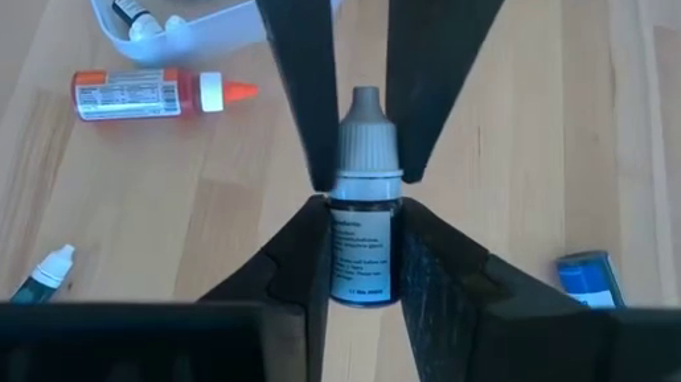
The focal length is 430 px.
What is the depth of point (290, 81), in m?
0.08
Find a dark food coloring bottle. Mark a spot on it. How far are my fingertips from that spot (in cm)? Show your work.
Where the fingertips would meet: at (356, 224), depth ≈ 10.9 cm
Dark food coloring bottle: at (364, 196), depth ≈ 9.3 cm
Forward = object depth - fingertip depth = 9.3 - 10.9 = -1.6 cm
Right of the fingertips ≈ 0.0 cm
Down from the fingertips ≈ -0.9 cm
Distance = √(forward² + right² + down²) = √((-1.6)² + 0.0² + (-0.9)²) = 1.8 cm
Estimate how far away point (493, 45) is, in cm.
36.9
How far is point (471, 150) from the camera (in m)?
0.34
